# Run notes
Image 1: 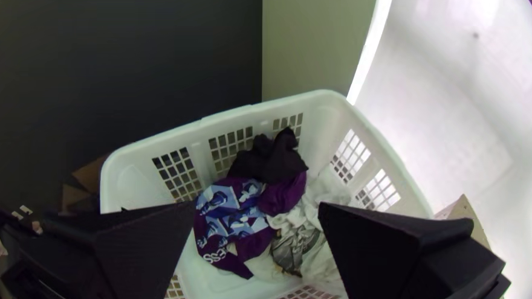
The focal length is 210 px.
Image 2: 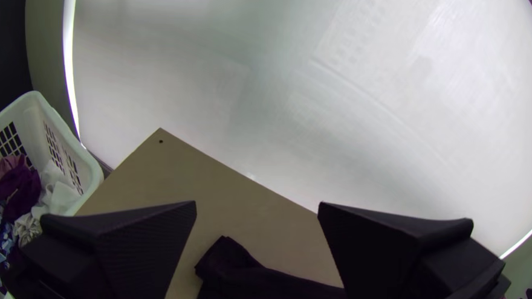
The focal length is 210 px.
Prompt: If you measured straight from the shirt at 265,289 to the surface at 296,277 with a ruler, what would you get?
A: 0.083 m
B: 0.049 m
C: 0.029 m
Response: B

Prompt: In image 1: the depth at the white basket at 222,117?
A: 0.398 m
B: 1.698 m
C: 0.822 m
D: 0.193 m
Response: A

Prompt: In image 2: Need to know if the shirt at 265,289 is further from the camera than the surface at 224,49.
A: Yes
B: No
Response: B

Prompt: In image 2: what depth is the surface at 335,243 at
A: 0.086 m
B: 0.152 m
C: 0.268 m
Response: A

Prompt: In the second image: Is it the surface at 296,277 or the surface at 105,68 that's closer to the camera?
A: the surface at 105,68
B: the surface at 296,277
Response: B

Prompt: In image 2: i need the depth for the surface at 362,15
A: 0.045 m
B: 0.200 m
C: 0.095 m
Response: B

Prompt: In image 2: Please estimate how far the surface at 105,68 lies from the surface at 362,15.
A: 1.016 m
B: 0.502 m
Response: B

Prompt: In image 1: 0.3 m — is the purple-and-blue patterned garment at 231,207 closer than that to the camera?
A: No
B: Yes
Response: A

